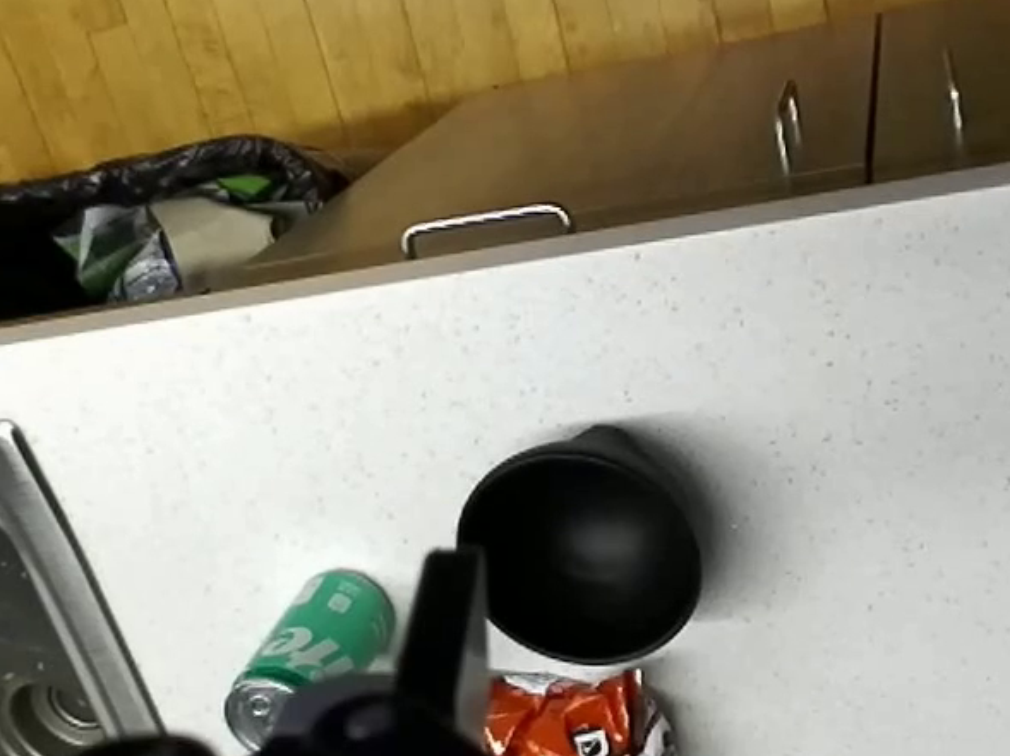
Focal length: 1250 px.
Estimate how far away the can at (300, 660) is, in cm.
68.0
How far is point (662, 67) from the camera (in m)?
1.294
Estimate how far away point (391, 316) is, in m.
0.634
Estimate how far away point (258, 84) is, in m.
1.507
